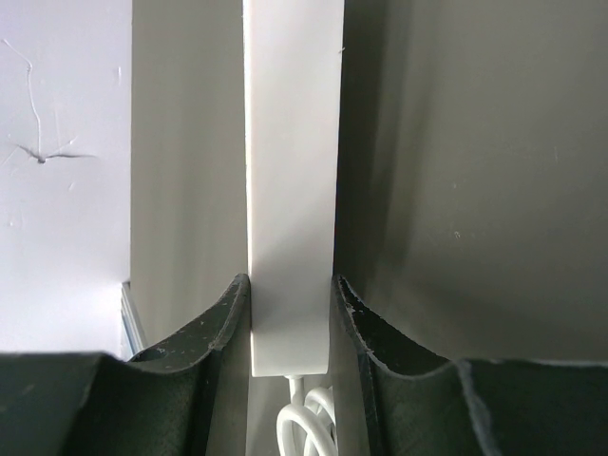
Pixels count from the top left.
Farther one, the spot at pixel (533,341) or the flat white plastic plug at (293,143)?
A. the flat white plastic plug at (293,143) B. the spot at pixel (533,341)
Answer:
A.
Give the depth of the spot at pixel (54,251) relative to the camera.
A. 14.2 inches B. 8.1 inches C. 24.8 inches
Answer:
C.
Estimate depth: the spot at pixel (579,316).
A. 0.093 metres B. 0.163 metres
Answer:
A.
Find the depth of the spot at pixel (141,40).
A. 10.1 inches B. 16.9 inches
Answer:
B.
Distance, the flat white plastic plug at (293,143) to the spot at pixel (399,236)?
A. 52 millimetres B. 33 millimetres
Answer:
A.
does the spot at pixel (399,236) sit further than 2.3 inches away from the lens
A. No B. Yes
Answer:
B.
